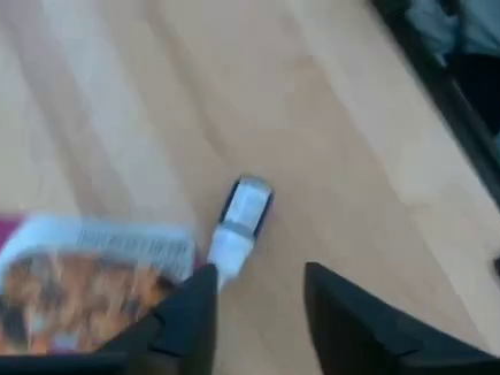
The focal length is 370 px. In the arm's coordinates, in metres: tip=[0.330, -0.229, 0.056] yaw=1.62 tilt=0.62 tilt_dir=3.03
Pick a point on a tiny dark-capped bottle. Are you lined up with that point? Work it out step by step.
Tiny dark-capped bottle: at (239, 219)
Going straight down, the gripper lands at: (232, 287)
Error right in the image ≈ 0.001 m
Error up in the image ≈ 0.027 m
Image right, in the arm's axes = (cos(yaw), sin(yaw)) = (cos(1.62), sin(1.62)) = (-0.049, 0.999)
Image up, in the arm's axes = (-sin(yaw), cos(yaw)) = (-0.999, -0.049)
Move = error right × image right + error up × image up = 0.001 × (-0.049, 0.999) + 0.027 × (-0.999, -0.049) = (-0.027, 0.000) m
Target = tip + move = (0.330, -0.229) + (-0.027, 0.000) = (0.303, -0.229) m
Distance to move = √((-0.027)² + 0.000²) = 0.027 m
Lined up (within 0.02 m)? 0.027 ≥ 0.02, so no
